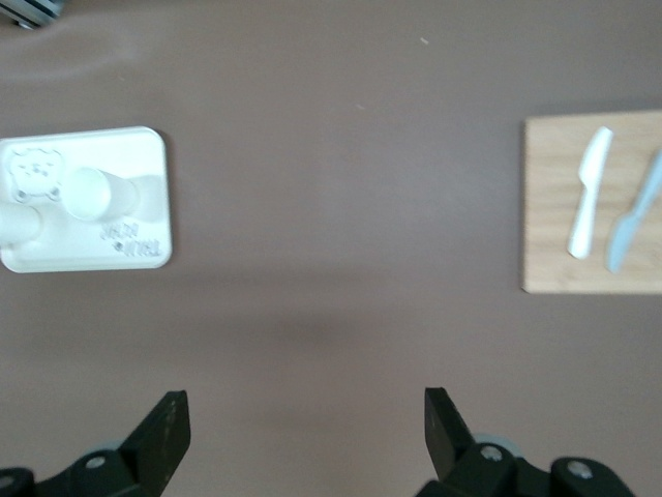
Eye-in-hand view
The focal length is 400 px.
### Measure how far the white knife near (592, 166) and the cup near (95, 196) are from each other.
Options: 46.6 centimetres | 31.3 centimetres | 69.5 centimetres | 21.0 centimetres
69.5 centimetres

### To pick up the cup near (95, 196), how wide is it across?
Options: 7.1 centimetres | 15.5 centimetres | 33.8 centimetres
7.1 centimetres

